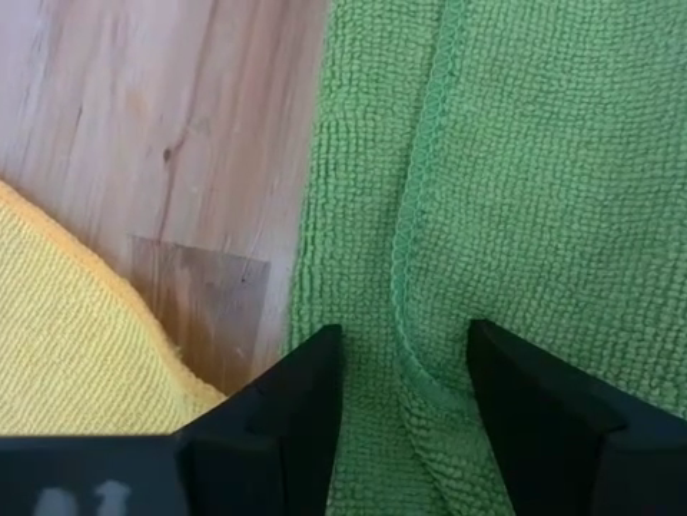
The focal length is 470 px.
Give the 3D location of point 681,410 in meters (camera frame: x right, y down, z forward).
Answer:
(0.071, 0.032, 0.093)

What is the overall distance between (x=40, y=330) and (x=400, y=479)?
98 mm

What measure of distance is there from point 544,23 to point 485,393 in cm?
8.6

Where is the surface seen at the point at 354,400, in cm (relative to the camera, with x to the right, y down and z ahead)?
(0.3, 3.3, 10.6)

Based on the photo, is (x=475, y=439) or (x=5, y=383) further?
(x=5, y=383)

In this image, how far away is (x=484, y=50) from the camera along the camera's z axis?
0.357 feet

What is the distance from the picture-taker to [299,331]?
110 mm

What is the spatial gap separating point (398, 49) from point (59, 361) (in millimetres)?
116

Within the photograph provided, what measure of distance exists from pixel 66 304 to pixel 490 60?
0.398ft

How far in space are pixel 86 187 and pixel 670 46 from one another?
0.15m

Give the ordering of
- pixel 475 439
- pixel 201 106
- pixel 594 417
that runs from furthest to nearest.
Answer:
pixel 201 106 → pixel 475 439 → pixel 594 417

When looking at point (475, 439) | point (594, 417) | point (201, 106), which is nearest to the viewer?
point (594, 417)

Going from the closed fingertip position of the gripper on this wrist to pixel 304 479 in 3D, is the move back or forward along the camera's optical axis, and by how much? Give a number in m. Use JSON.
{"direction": "back", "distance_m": 0.042}

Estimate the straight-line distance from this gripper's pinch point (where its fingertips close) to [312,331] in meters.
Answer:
0.02

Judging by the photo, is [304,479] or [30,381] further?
[30,381]

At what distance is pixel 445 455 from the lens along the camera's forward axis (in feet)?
0.33

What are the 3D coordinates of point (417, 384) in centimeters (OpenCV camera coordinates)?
(1.7, 2.9, 10.4)

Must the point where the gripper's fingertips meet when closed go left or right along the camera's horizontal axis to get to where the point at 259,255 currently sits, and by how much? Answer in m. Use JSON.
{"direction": "left", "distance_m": 0.035}

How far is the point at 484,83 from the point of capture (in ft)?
0.36

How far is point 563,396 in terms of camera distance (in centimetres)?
6.7

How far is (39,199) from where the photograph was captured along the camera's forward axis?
0.13 meters

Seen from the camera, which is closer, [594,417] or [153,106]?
[594,417]

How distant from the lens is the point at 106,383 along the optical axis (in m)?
0.12

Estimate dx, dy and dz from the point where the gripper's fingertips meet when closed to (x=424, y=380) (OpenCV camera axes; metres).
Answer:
(0.004, 0.007, -0.006)

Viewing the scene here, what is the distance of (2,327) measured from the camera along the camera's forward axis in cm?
12.4

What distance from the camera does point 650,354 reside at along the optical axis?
0.314ft
